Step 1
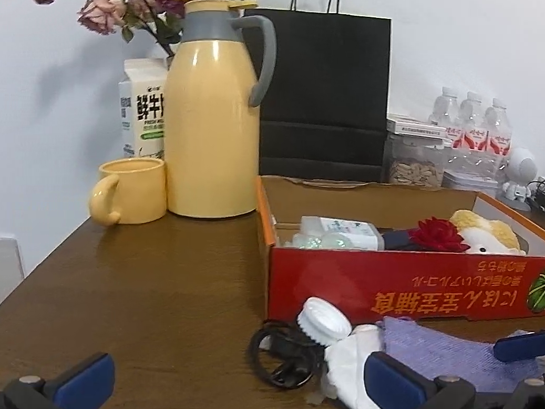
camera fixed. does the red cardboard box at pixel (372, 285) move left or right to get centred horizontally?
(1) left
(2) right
(1)
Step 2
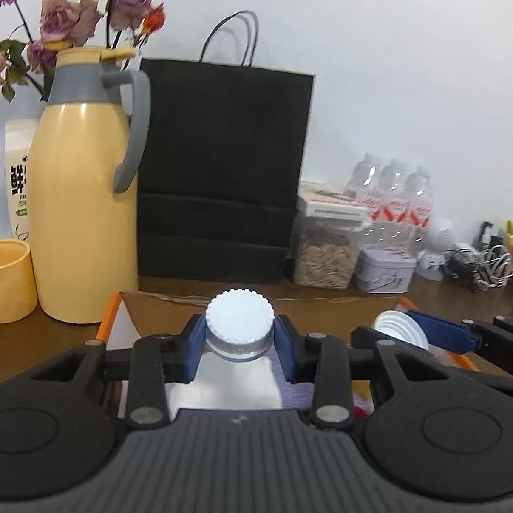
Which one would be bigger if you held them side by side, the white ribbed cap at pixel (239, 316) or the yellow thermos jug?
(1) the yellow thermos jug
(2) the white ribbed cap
(1)
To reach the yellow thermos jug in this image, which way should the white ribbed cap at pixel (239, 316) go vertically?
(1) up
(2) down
(1)
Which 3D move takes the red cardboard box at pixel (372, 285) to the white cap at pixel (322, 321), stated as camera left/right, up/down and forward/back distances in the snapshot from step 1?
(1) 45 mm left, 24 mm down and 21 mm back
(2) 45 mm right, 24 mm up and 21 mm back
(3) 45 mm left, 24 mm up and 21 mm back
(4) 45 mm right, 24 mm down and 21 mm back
(1)
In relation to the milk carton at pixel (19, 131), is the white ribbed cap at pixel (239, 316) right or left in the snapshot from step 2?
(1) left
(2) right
(2)
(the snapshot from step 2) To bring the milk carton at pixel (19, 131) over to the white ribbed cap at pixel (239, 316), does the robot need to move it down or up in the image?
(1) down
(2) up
(1)
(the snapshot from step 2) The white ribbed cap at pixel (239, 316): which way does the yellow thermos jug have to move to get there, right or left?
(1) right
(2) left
(1)
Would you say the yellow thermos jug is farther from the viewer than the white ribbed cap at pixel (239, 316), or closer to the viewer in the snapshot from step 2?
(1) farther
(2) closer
(1)
